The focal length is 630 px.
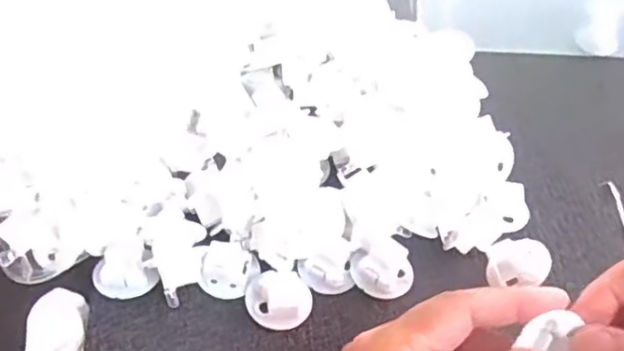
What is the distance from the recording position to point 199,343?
30.2cm

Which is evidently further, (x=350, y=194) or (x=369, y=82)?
(x=369, y=82)

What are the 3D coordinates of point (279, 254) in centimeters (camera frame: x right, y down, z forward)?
(-1.7, 4.1, 32.8)

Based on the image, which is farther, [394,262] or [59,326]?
[394,262]

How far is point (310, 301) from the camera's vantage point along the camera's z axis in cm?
32.1

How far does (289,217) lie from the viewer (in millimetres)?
333

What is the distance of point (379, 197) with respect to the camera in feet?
1.11

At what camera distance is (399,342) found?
0.791ft

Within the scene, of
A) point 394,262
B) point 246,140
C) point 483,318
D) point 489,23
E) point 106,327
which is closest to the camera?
point 483,318

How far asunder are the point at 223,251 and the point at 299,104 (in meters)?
0.11

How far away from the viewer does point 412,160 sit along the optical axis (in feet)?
1.17

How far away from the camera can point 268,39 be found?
402mm

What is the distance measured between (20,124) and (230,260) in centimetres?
13.5

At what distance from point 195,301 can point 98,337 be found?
0.157 ft

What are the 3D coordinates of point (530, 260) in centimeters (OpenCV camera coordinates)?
(11.3, 4.4, 32.7)

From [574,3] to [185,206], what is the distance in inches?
14.47

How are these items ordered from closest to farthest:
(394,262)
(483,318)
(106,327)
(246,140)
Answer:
(483,318)
(106,327)
(394,262)
(246,140)

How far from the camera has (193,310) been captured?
0.31m

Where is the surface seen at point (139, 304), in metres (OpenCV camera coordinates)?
(-0.084, 0.063, 0.308)

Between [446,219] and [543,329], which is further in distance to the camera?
[446,219]

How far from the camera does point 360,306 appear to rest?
322 mm

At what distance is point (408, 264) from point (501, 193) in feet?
0.25

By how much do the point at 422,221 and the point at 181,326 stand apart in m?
0.14
